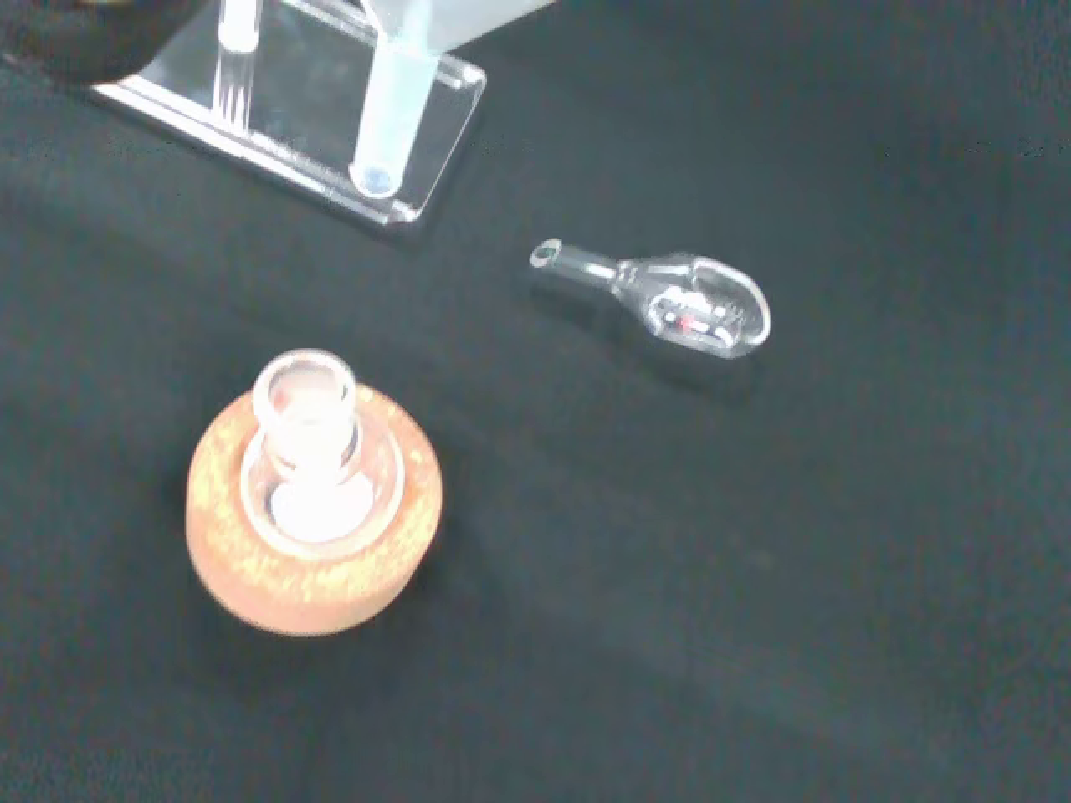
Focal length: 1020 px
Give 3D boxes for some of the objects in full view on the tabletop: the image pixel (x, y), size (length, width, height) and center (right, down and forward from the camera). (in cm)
1. round wooden stand: [261, 586], [8.0, 7.3, 3.0], [-7.3, 3.8, 33.7] cm
2. clear glass scoop: [707, 305], [10.6, 3.3, 2.1], [5.2, -4.7, 43.8] cm

